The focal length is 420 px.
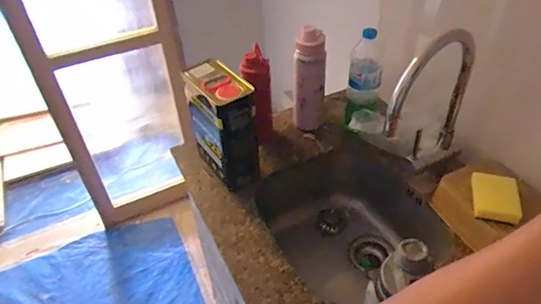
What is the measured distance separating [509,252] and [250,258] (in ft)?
1.968

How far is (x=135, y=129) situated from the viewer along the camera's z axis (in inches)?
106.25

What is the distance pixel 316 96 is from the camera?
1.046m

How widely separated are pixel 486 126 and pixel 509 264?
694mm

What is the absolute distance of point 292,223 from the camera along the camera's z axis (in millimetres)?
1148

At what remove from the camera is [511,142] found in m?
0.887

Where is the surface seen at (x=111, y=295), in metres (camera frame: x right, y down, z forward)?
(-0.703, 0.631, 1.836)

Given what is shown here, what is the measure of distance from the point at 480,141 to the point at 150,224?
1659 millimetres

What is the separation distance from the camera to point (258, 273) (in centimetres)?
80.8

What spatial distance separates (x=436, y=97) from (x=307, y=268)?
565mm

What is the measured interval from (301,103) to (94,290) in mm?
1365

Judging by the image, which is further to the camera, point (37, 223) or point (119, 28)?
point (119, 28)

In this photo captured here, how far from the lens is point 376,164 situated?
1131mm

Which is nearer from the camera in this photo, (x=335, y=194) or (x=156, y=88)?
(x=335, y=194)

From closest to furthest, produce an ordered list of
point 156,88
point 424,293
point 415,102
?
point 424,293 < point 415,102 < point 156,88

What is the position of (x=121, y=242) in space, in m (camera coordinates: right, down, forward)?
(-0.719, 0.433, 2.002)

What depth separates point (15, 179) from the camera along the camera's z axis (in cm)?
230.1

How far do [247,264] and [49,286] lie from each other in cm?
138.6

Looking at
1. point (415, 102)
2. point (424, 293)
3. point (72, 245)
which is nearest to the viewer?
point (424, 293)

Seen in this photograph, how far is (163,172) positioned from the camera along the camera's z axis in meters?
2.380

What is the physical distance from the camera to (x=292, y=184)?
1.124m

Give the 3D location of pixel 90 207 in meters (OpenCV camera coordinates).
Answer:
(-0.954, 0.293, 2.200)

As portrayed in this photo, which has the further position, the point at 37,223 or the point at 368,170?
the point at 37,223
